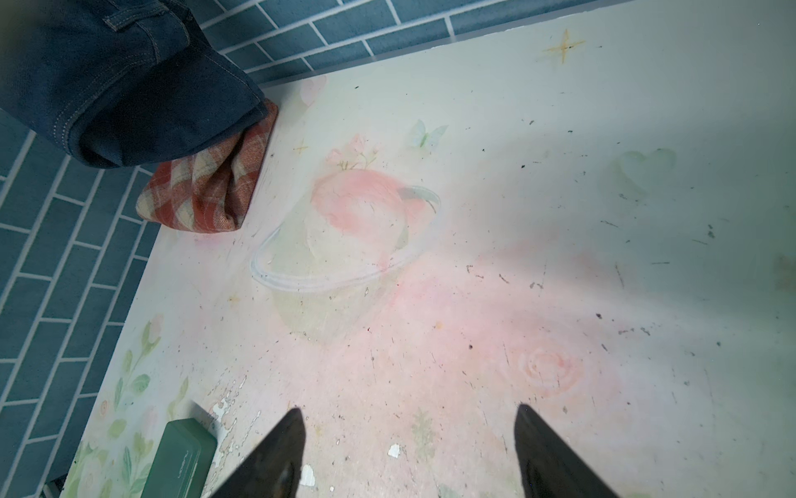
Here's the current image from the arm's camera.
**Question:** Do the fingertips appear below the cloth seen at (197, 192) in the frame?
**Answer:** yes

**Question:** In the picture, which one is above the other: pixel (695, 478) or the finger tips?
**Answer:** the finger tips

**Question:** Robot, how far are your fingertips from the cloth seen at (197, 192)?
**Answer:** 42.2 centimetres

